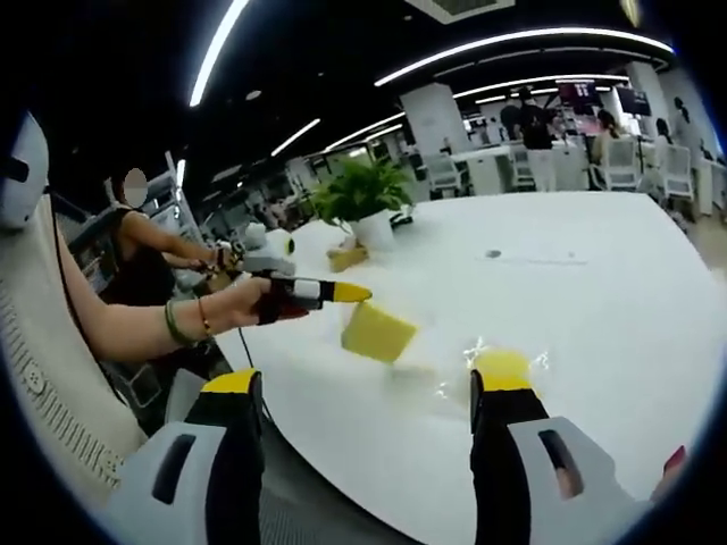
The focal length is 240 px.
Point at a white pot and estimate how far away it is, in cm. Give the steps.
Location: (375, 233)
Endpoints: (358, 240), (391, 228)
Apparent span = sqrt((391 - 358)^2 + (240 - 228)^2) = 35 px
Physical span: about 12.9 cm
Distance = focal length * physical span / apparent span = 240 * 12.9 / 35 = 88.5 cm
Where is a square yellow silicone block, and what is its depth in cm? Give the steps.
Location: (377, 335)
Endpoints: (350, 322), (404, 349)
Apparent span = sqrt((404 - 350)^2 + (349 - 322)^2) = 60 px
Physical span: about 8.1 cm
Distance = focal length * physical span / apparent span = 240 * 8.1 / 60 = 32.4 cm
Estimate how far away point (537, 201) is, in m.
0.741
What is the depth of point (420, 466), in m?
0.206
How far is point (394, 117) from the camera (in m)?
4.873
